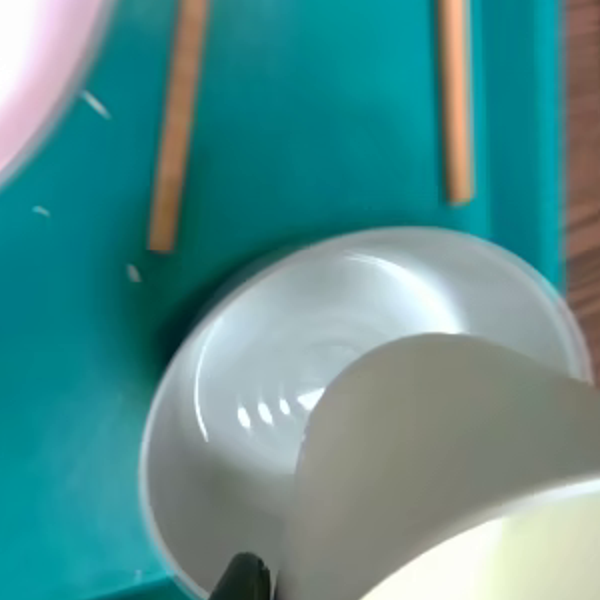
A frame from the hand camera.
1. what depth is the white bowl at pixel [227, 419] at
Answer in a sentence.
From where the picture was taken, the white bowl at pixel [227, 419] is about 19.8 cm away.
